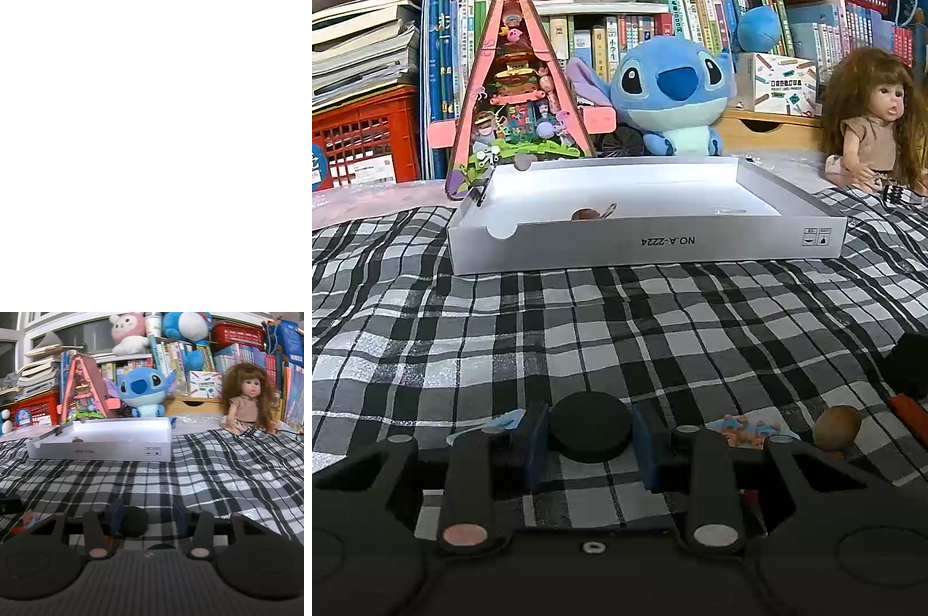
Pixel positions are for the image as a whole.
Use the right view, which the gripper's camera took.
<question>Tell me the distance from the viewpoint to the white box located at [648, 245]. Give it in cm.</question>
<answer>About 28.7cm.</answer>
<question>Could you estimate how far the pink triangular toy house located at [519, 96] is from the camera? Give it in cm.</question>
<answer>The depth is 43.5cm.</answer>
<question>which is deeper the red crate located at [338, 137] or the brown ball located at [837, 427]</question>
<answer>The red crate is more distant.</answer>
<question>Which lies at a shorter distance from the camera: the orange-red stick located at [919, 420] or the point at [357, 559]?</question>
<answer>Looks like the point at [357, 559].</answer>
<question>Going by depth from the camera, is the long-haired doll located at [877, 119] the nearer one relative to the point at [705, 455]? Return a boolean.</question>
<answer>false</answer>
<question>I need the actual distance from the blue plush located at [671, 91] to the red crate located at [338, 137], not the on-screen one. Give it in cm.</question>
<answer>~44.3cm</answer>
